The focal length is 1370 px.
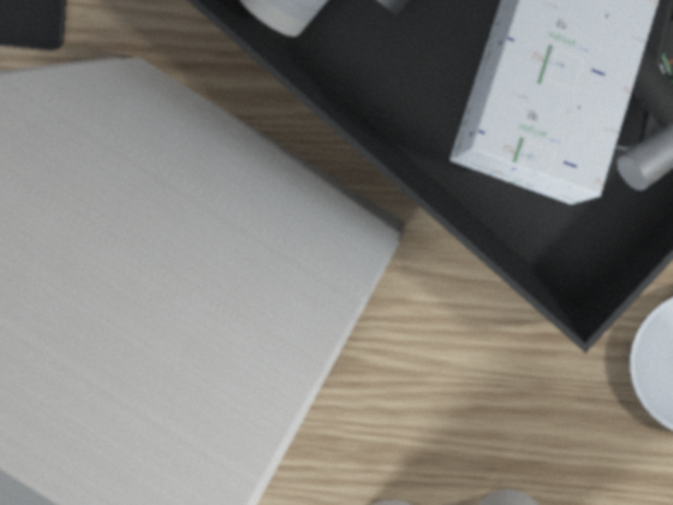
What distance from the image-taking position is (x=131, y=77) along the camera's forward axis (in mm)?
1016

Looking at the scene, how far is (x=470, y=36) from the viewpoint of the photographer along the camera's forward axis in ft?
3.48

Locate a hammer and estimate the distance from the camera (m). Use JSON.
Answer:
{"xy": [648, 77], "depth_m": 0.931}

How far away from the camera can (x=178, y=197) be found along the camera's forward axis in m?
0.79

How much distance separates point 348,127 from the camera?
99.4cm

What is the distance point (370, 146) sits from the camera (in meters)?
1.00

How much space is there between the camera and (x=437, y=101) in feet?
3.52
